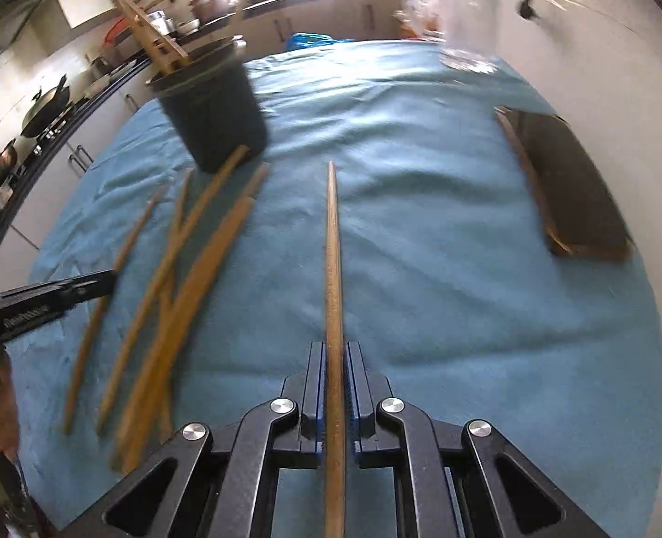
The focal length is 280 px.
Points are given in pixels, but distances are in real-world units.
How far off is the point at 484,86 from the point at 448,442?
334 mm

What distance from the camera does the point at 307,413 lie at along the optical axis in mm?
74

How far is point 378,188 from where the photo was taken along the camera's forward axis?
0.175m

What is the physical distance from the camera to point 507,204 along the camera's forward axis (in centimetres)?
15.3

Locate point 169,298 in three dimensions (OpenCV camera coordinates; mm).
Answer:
(-104, 18, 160)

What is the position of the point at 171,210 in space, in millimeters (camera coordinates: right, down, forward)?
(-134, -50, 209)

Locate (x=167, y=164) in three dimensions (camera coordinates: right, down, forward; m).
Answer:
(-0.175, -0.113, 0.253)

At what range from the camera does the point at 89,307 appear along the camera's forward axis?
0.177 meters

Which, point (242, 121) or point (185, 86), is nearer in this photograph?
point (185, 86)

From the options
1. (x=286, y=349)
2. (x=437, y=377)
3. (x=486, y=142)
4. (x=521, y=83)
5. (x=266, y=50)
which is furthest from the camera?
(x=266, y=50)

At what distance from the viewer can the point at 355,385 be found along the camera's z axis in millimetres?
89

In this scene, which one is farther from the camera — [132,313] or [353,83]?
[353,83]

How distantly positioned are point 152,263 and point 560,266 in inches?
10.78

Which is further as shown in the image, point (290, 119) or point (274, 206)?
point (290, 119)

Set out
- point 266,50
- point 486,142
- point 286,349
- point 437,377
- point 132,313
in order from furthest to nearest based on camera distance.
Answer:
point 266,50 > point 486,142 > point 132,313 > point 286,349 > point 437,377

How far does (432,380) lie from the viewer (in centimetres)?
11.3

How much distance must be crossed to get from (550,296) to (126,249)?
307mm

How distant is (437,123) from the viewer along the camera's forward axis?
20.4 centimetres

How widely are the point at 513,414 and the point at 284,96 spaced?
0.342m

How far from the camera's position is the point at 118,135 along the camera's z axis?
0.385 m

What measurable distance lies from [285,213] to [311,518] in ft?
0.566

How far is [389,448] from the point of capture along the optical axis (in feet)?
0.209

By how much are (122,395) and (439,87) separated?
382mm
